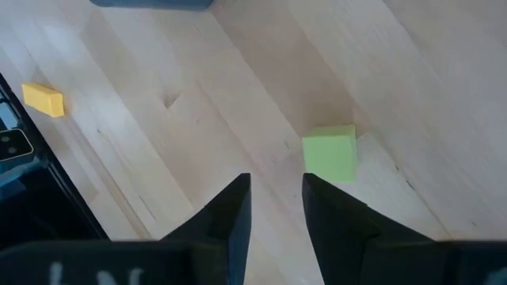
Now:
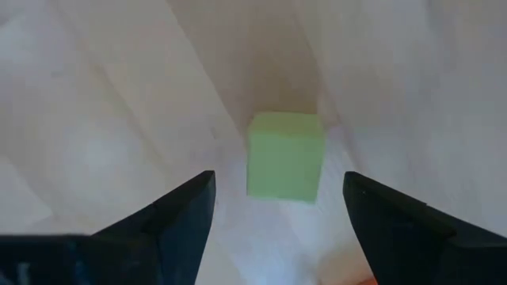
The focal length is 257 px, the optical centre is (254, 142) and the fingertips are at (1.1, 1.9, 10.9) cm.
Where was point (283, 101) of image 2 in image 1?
[329, 119]
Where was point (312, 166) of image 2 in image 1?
[350, 157]
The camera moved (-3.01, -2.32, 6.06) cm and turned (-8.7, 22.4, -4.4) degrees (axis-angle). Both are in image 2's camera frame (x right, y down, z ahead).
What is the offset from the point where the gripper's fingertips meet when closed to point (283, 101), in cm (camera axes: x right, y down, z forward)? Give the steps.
In image 1: (329, 119)
Lens distortion: small
Corrected for the turn = (329, 119) rotated by (8.7, -22.4, 4.4) degrees = (230, 82)
Parallax in x = 230 − 283 = -53 px
Pixels from centre = 230 − 254 = -24 px
Depth = (focal length × move right − pixels from centre × move ahead) ÷ parallax = (257 × (-3.01) − (-24) × 6.06) ÷ (-53) = (-773.57 − (-145.44)) ÷ (-53) = -628.13 ÷ (-53) = 11.9 cm
Right of the camera = (x − centre x) × depth ÷ focal length = (283 − 254) × 11.9 ÷ 257 = 1.3 cm
Down from the camera = (y − centre y) × depth ÷ focal length = (101 − 142) × 11.9 ÷ 257 = -1.9 cm
Offset = (right, down, depth) − fingertips = (1.3, -1.9, 11.9) − (1.1, 1.9, 10.9) = (0.2, -3.8, 1.0) cm
Between the fingers? no
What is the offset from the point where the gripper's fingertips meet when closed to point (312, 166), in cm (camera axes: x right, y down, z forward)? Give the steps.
In image 1: (350, 157)
Lens distortion: small
Corrected for the turn = (350, 157) rotated by (8.7, -22.4, 4.4) degrees = (246, 121)
Parallax in x = 246 − 312 = -66 px
Pixels from centre = 246 − 254 = -8 px
Depth = (focal length × move right − pixels from centre × move ahead) ÷ parallax = (257 × (-3.01) − (-8) × 6.06) ÷ (-66) = (-773.57 − (-48.48)) ÷ (-66) = -725.09 ÷ (-66) = 11.0 cm
Right of the camera = (x − centre x) × depth ÷ focal length = (312 − 254) × 11.0 ÷ 257 = 2.5 cm
Down from the camera = (y − centre y) × depth ÷ focal length = (166 − 142) × 11.0 ÷ 257 = 1.0 cm
Offset = (right, down, depth) − fingertips = (2.5, 1.0, 11.0) − (1.1, 1.9, 10.9) = (1.4, -0.9, 0.1) cm
Between the fingers? yes
